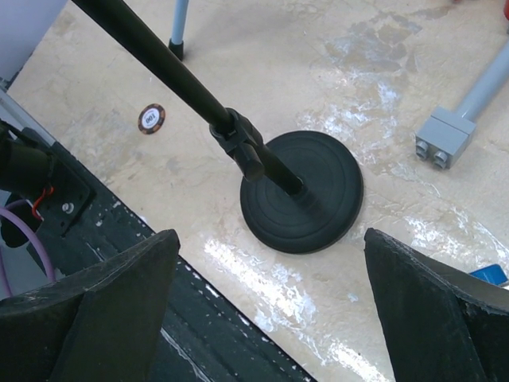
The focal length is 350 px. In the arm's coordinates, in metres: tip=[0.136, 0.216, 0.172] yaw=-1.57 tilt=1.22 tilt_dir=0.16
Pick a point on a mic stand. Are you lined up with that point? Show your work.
Mic stand: pixel (302, 192)
Spot straight below the gripper: (347, 292)
Offset right in the image ≈ -0.028 m
Offset up in the image ≈ 0.086 m
Image right, in the arm's axes = (cos(yaw), sin(yaw)) = (cos(-1.57), sin(-1.57)) = (0.001, -1.000)
Image up, in the arm's axes = (-sin(yaw), cos(yaw)) = (1.000, 0.001)
Move = offset right * image right + offset up * image up = -0.028 * (0.001, -1.000) + 0.086 * (1.000, 0.001) = (0.086, 0.028) m
Goal = tip + move = (0.136, 0.216) + (0.086, 0.028) = (0.222, 0.244) m
Length of the move = sqrt(0.086^2 + 0.028^2) = 0.090 m
Lined up (within 0.02 m)? 0.090 >= 0.02, so no
